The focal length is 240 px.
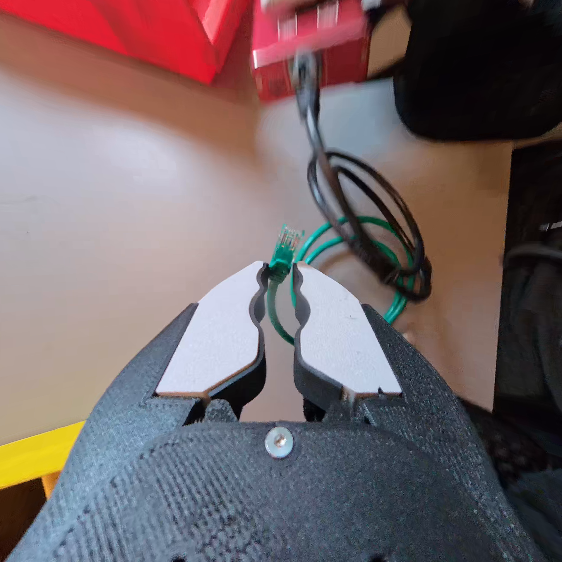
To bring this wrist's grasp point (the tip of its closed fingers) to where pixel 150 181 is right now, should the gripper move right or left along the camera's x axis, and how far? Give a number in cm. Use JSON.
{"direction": "left", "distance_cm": 13.1}

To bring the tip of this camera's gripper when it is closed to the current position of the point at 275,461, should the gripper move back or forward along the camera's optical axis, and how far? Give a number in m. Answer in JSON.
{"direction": "back", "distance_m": 0.097}

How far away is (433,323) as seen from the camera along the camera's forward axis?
0.805 ft

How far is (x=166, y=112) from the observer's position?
0.786 feet

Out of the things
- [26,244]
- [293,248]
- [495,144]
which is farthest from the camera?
[495,144]

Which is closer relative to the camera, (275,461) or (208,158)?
(275,461)

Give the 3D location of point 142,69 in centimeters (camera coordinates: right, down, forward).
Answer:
(-14.1, -21.5, 24.0)

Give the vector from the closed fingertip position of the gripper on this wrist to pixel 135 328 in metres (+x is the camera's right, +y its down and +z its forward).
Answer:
(-0.143, 0.056, 0.088)

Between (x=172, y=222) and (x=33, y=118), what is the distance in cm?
17.0

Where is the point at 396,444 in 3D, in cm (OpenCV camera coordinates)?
(2.4, 3.4, 5.0)

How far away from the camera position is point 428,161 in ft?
0.819

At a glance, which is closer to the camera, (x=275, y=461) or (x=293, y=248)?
(x=275, y=461)

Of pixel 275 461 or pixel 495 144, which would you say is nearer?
pixel 275 461

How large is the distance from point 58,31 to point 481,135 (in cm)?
44.2

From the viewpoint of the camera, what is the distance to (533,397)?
0.241 metres

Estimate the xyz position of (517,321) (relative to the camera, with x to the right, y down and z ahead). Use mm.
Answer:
(234, 40, 234)

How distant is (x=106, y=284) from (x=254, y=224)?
0.516ft

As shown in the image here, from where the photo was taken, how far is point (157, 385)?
6.5cm

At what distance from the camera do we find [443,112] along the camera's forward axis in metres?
0.232

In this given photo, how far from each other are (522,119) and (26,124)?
0.495 meters

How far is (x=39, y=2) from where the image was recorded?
0.670 ft

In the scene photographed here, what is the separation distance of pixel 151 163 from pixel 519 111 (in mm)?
372

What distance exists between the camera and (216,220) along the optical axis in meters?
0.239

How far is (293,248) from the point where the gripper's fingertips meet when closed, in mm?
25

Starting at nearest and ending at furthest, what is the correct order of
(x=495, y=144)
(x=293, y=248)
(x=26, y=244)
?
(x=293, y=248) < (x=26, y=244) < (x=495, y=144)

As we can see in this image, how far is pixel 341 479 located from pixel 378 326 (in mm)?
51

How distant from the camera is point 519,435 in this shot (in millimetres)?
232
